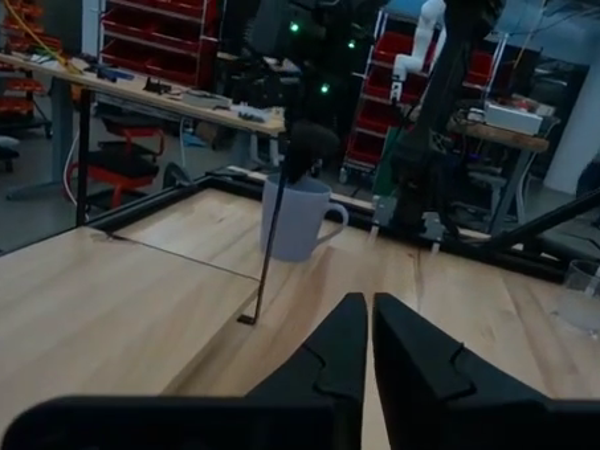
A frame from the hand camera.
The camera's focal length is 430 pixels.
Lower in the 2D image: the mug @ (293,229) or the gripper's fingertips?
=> The gripper's fingertips
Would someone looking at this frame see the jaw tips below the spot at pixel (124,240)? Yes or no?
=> Yes
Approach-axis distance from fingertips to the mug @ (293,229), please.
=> Approximately 0.420 m
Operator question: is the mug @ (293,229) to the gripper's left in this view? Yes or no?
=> Yes
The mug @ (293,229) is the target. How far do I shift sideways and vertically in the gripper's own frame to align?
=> Left: 0.065 m, down: 0.115 m
